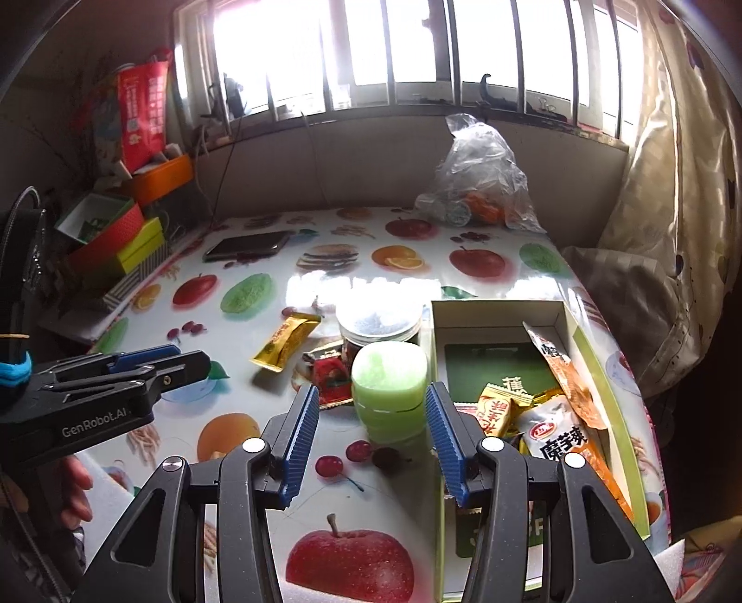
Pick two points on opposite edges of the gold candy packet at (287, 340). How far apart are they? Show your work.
Real size ~ 2.9 cm
Opposite edges: (276, 330), (298, 349)
Size in the image = sqrt((298 - 276)**2 + (349 - 330)**2) = 29 px
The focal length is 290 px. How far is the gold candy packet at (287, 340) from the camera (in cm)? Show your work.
Distance = focal length * real size / size in the image = 290 * 2.9 / 29 = 29.0 cm
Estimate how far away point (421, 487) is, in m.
0.17
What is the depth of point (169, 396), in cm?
24.1
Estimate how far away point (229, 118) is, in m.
0.54
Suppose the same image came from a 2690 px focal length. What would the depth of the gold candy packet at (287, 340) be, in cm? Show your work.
Distance = focal length * real size / size in the image = 2690 * 2.9 / 29 = 269.0 cm
